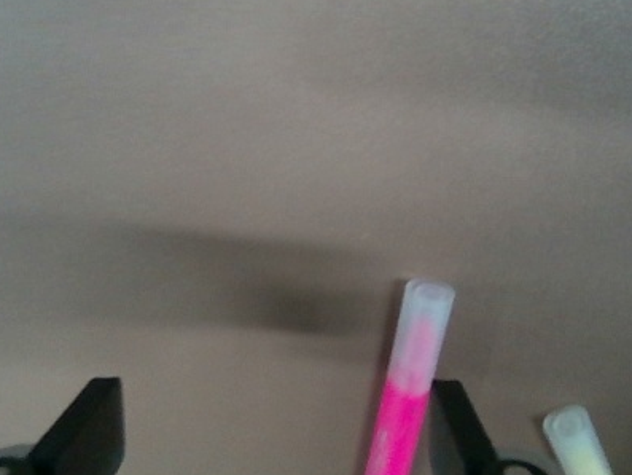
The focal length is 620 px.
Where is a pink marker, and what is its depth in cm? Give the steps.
Pixel: (398, 445)
Endpoints: (373, 421), (419, 432)
Apparent span = sqrt((419 - 373)^2 + (432 - 421)^2) = 47 px
Actual span ≈ 1.7 cm
Distance from the camera = focal length * actual span / apparent span = 620 * 1.7 / 47 = 22.4 cm
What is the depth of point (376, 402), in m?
0.211
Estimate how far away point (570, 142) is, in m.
0.174
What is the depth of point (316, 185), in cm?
18.2
